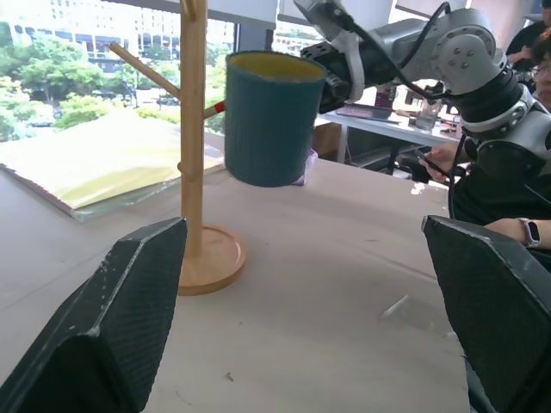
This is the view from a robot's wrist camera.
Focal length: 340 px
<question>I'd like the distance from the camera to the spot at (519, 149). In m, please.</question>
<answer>Around 0.343 m.</answer>
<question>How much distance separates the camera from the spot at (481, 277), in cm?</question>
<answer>Around 7.3 cm.</answer>
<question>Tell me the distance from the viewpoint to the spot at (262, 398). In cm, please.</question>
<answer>Around 24.3 cm.</answer>
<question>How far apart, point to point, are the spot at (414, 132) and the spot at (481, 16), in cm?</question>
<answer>Around 91.7 cm.</answer>
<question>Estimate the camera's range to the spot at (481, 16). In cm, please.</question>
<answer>Around 30.6 cm.</answer>
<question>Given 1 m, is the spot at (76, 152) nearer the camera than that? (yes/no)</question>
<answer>Yes.</answer>
